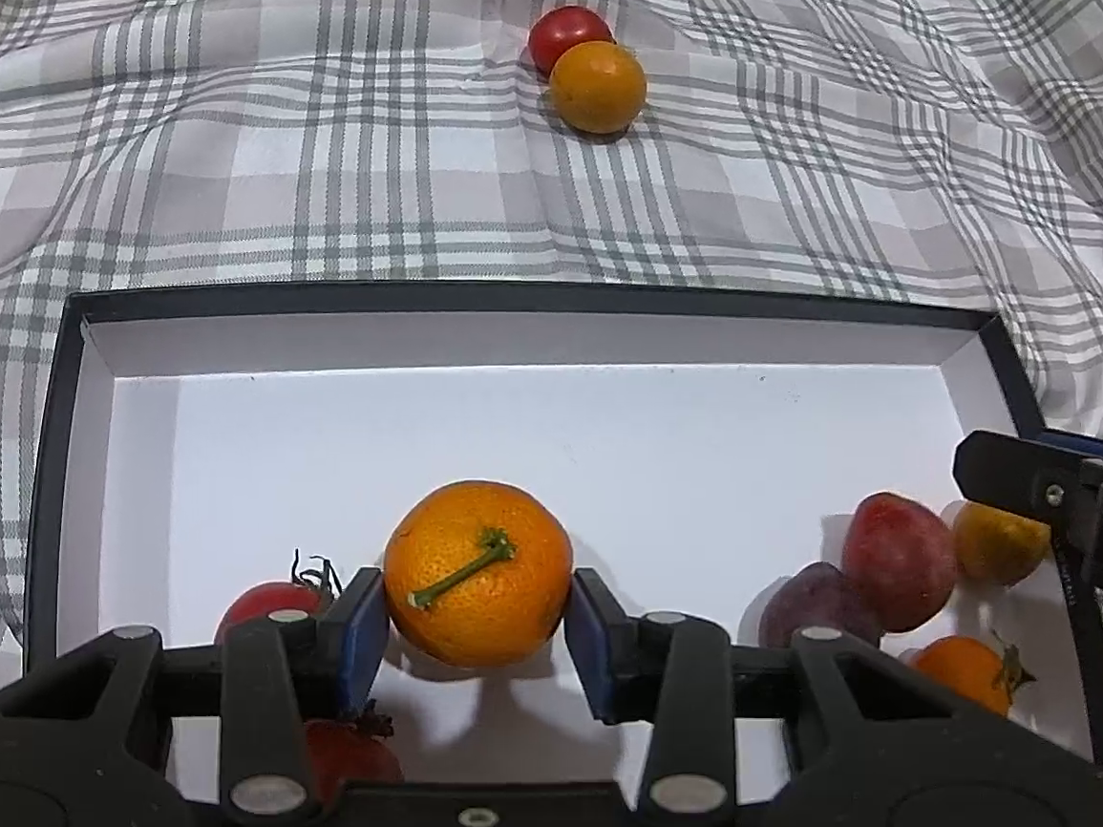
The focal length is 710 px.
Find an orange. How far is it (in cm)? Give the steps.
Position in the image: (477, 561)
Edge pixels: (477, 480), (477, 667)
Size in pixels = 667 - 480 = 187 px
Real size: about 4.0 cm
Depth = focal length * real size / size in pixels = 710 * 4.0 / 187 = 15.2 cm
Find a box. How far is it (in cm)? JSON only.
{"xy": [706, 440], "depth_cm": 23.0}
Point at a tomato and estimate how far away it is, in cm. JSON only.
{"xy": [558, 31], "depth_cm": 27.3}
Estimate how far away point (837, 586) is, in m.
0.186
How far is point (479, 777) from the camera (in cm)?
17.4
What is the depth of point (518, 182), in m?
0.260
